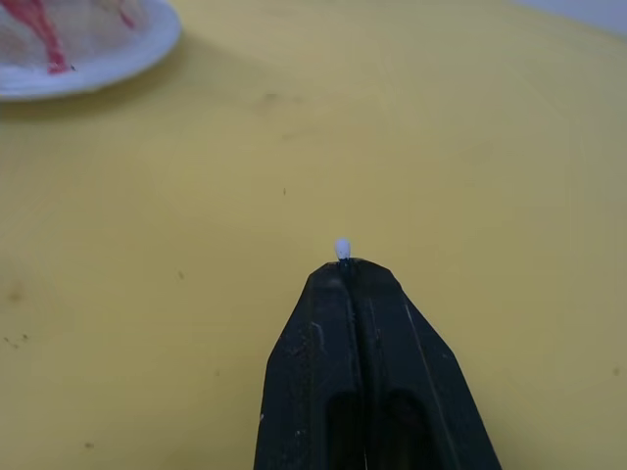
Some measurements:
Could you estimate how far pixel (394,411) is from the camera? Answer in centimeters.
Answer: approx. 5.9 centimeters
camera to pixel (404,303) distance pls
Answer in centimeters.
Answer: approx. 7.5 centimeters
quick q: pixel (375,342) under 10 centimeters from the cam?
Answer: yes
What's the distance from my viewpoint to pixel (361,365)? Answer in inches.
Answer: approx. 2.5 inches
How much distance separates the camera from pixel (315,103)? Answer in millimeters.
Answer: approx. 191 millimeters
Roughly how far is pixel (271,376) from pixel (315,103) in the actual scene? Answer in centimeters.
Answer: approx. 15.6 centimeters
